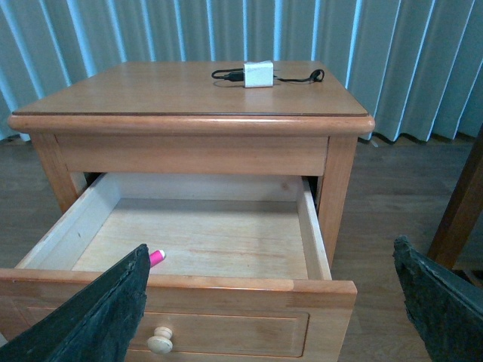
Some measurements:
(1) How should I move — left/right, up/down — so the gripper aims at the marker seen at (156,258)?
Solution: left 13.0 cm, down 23.4 cm
(2) Work out how far the round knob seen at (160,342) is from the camera's viewpoint.
Solution: 28.4 cm
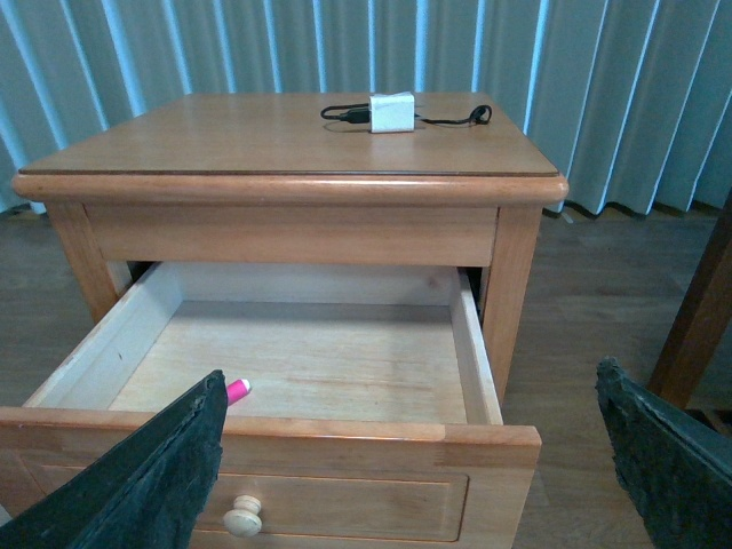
(3) Work out how far the open light-brown wooden drawer seen at (474,342) is from the camera's viewpoint.
Solution: 38.2 cm
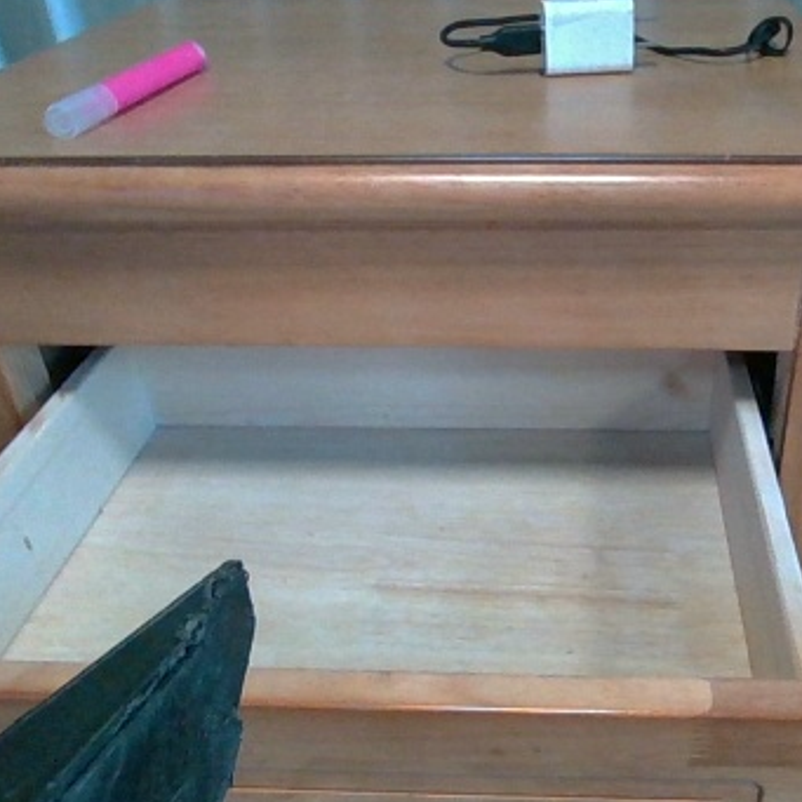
(4) Work out how far the pink marker seen at (125,88) is from the camera's viewpoint.
Solution: 44.1 cm
